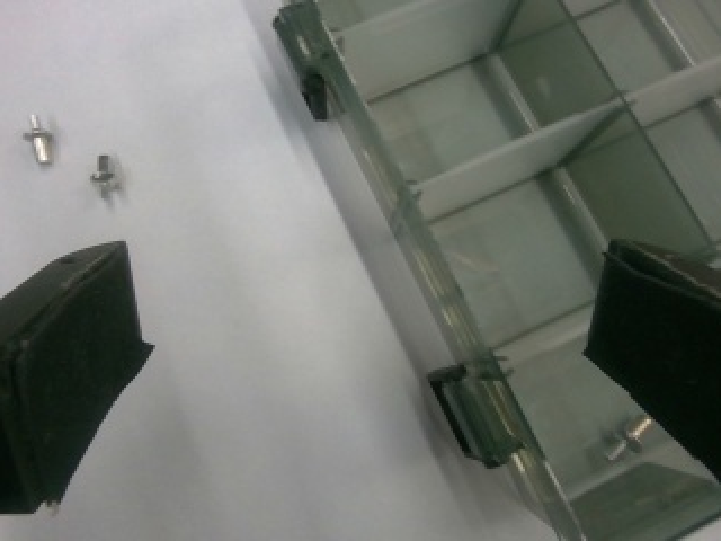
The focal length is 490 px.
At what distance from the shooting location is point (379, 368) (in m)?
0.158

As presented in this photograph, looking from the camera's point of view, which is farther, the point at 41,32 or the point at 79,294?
the point at 41,32

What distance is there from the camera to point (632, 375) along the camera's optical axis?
8.9 cm

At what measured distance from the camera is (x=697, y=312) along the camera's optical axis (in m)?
0.074

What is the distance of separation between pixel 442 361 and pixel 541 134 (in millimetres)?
74

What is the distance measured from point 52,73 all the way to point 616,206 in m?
0.201

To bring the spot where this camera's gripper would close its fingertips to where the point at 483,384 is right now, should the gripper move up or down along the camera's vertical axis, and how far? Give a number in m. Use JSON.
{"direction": "down", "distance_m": 0.022}

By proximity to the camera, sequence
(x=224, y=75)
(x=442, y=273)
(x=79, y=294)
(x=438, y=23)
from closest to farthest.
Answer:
(x=79, y=294) < (x=442, y=273) < (x=438, y=23) < (x=224, y=75)

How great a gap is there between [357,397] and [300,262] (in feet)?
0.157

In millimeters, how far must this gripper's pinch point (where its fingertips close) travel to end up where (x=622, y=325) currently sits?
51

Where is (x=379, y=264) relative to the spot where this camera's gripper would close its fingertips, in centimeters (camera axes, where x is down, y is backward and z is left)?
(-0.8, -5.2, -0.5)

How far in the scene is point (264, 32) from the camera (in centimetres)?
18.0

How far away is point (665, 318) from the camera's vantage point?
80 millimetres

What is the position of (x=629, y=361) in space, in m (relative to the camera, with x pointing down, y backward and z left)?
(0.016, -0.089, -0.047)

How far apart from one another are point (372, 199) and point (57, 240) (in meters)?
0.110

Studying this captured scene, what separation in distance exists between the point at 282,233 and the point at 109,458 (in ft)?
0.299

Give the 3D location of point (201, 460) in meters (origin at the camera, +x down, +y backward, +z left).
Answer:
(0.060, -0.151, 0.050)

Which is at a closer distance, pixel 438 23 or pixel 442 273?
pixel 442 273

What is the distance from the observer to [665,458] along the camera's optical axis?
0.158 meters

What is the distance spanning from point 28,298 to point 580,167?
0.518ft

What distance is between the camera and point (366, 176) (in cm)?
15.9

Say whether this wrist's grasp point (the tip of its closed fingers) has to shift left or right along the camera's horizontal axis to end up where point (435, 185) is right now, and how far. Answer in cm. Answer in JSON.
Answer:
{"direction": "right", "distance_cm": 1.8}

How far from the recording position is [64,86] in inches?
6.81

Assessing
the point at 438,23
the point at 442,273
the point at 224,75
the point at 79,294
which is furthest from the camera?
the point at 224,75

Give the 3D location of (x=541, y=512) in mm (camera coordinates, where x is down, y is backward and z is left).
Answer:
(65, -134, -48)

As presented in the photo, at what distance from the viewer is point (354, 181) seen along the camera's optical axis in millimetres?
170
